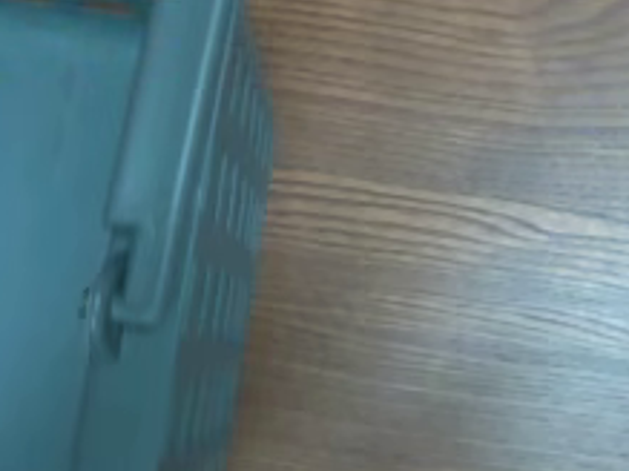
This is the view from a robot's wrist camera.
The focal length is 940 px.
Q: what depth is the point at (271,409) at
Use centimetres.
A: 47.0cm
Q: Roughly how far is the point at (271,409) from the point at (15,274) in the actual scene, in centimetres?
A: 13.7cm
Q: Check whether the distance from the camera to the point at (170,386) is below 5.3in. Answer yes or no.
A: no
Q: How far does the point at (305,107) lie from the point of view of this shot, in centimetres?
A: 48.8cm
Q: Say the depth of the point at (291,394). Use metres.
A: 0.470m
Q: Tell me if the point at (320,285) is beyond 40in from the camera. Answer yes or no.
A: no
